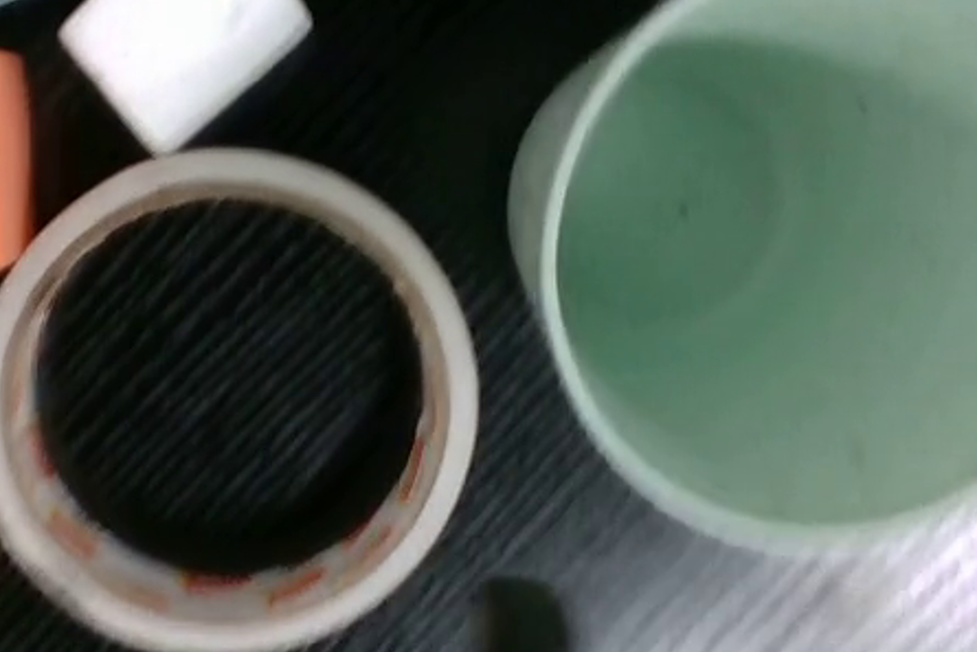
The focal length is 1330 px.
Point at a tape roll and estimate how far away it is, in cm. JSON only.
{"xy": [167, 611], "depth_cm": 25.3}
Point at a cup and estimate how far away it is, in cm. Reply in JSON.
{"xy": [758, 205], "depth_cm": 25.7}
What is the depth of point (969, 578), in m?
0.278
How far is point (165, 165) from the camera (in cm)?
24.0
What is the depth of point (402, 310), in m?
0.261
